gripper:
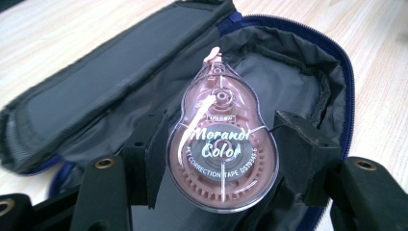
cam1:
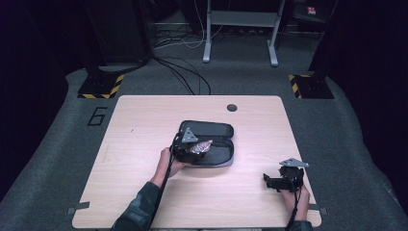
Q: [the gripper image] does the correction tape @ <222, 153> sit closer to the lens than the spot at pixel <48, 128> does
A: Yes
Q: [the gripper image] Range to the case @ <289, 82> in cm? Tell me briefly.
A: Estimated at 18.6 centimeters.
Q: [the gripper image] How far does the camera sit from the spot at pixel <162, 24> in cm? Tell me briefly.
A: Looks like 19.9 centimeters.
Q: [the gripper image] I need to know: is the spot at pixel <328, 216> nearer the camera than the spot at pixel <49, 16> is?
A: Yes
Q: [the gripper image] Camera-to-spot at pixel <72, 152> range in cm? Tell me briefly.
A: Looks like 13.9 centimeters.
